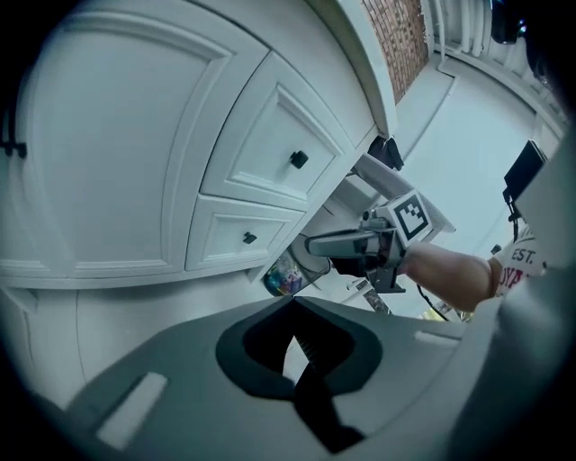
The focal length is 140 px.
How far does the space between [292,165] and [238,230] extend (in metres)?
0.188

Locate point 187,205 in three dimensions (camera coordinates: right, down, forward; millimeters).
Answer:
(-165, -39, 187)

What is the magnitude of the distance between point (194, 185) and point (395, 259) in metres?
0.308

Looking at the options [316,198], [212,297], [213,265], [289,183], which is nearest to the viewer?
[289,183]

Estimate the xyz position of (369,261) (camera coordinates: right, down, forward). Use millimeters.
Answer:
(127, 51, 198)

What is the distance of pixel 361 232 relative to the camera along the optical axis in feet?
0.633

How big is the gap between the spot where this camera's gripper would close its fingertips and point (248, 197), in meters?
0.205

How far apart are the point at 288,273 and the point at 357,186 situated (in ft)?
3.344

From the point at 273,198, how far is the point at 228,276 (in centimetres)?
45.0

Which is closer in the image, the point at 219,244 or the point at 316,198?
the point at 219,244

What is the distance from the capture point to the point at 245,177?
0.220 m

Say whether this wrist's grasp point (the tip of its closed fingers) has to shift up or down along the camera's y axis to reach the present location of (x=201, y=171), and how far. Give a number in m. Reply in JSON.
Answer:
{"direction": "up", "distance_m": 0.137}

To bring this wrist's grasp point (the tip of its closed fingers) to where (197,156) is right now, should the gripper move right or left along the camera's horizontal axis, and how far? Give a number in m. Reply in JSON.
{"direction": "left", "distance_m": 0.131}

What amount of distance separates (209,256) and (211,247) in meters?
0.034

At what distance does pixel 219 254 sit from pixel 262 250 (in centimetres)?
14.7

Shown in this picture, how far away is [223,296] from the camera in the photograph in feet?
1.569

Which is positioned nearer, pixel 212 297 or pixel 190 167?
pixel 190 167

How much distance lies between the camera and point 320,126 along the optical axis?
0.700 feet

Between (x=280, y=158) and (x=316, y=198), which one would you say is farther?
(x=316, y=198)

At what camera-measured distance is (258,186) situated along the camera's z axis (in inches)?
9.79

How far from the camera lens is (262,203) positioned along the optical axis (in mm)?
293

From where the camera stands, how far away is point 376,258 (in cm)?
18.6

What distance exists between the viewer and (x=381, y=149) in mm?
659

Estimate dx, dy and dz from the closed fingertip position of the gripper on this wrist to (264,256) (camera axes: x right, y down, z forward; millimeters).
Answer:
(-98, 38, 354)

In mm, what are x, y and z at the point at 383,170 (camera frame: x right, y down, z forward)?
(421, -267, 512)

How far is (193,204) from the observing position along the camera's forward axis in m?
0.192

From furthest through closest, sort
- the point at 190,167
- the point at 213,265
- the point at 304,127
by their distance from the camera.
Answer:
1. the point at 213,265
2. the point at 304,127
3. the point at 190,167
